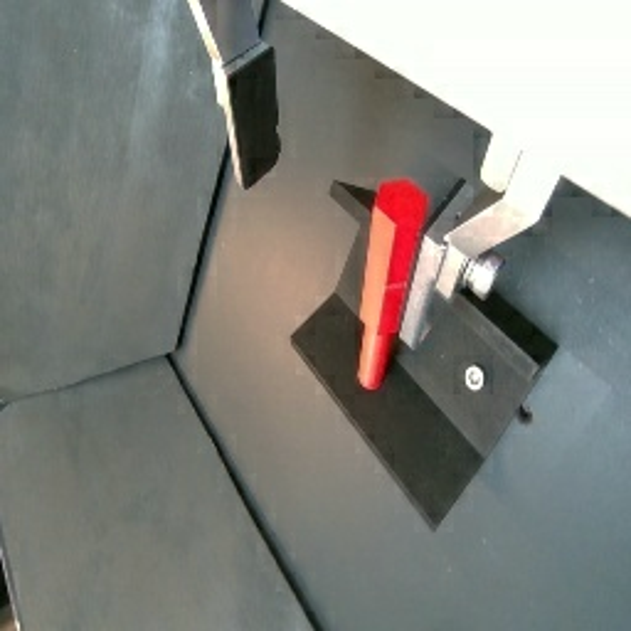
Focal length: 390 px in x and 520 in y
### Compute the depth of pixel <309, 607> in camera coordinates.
0.306 meters

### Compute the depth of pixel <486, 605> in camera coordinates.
0.215 meters

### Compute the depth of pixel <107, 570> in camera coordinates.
0.337 meters

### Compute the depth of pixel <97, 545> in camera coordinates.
0.348 meters

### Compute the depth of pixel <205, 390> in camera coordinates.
0.383 meters

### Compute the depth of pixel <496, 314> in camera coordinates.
0.173 meters

